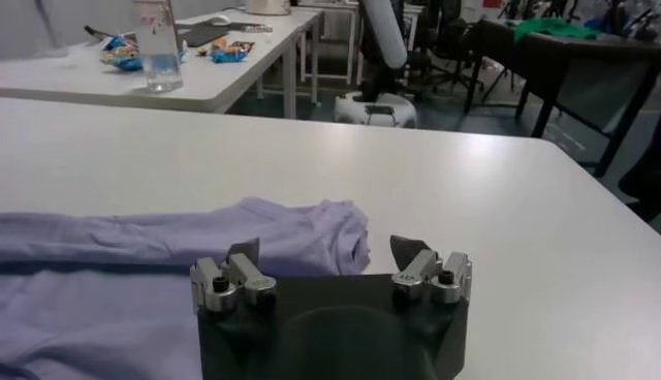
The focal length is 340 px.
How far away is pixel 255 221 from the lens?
1.108 ft

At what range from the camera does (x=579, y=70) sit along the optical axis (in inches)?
74.92

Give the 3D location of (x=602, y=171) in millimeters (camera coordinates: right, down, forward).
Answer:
(1642, -134, 2075)

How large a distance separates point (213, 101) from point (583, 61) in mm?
2024

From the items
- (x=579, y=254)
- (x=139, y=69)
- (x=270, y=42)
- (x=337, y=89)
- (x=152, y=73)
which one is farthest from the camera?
(x=337, y=89)

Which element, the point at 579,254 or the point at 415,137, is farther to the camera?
the point at 415,137

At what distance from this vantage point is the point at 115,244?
0.30 metres

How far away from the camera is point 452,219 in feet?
1.21

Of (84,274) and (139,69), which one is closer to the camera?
(84,274)

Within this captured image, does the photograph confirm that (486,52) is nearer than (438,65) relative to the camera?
Yes

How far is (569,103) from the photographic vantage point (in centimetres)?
220.7

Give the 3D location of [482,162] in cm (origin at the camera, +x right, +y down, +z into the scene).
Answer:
(21.3, -4.5, 48.8)

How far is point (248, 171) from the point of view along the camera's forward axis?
0.43 m

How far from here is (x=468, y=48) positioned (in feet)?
9.94

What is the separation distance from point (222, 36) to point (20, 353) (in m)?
1.29

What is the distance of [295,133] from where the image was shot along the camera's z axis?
1.761 ft

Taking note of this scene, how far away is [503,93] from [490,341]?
393.4 cm

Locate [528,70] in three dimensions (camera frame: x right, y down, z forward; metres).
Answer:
(1.176, -0.745, 2.058)

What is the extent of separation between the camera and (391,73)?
2301mm

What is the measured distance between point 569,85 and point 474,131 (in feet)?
2.56

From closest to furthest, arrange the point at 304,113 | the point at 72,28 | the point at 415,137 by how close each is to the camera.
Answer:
the point at 415,137, the point at 72,28, the point at 304,113

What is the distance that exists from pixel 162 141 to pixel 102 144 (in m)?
0.08

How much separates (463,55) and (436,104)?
0.66 meters
